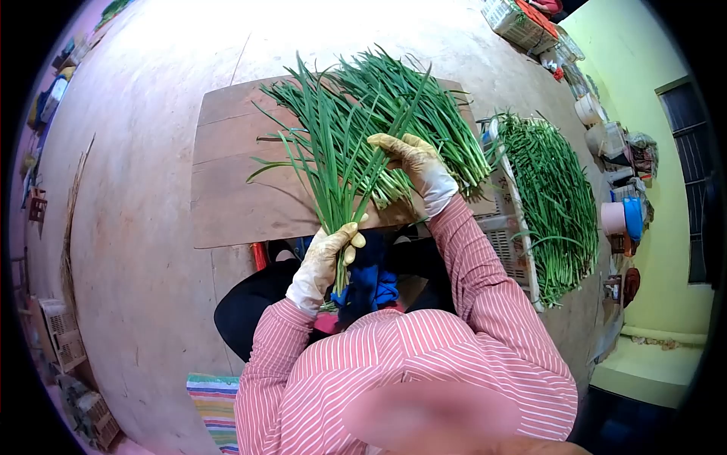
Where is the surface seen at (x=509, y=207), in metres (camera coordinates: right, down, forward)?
(0.461, -0.075, 0.643)

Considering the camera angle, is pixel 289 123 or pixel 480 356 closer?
pixel 480 356

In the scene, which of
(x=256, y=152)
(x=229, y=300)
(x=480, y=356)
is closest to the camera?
(x=480, y=356)

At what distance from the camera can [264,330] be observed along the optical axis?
33.0cm

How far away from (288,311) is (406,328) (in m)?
0.185

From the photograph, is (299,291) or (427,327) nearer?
(427,327)

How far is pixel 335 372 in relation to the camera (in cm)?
22.4

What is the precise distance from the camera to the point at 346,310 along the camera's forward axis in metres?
0.668

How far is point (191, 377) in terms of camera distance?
25.44 inches

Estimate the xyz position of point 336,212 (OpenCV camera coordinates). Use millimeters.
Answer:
(-49, -29, 372)

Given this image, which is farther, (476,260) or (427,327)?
(476,260)

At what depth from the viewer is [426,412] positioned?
6.24 inches

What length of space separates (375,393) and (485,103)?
1.458 metres

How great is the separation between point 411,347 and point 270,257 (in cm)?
65.9

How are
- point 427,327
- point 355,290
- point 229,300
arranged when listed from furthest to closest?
point 355,290 → point 229,300 → point 427,327

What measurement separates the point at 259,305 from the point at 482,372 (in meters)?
0.363

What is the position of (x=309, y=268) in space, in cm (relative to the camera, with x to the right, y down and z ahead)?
(-8.8, 5.7, 34.6)

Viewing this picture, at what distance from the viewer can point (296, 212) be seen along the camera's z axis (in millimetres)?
477

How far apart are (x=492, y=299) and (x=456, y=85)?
2.132 feet

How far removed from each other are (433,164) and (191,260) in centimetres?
93.7

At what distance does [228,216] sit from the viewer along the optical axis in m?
0.438

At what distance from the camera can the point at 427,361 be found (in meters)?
0.214

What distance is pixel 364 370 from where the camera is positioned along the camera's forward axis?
22.2 cm
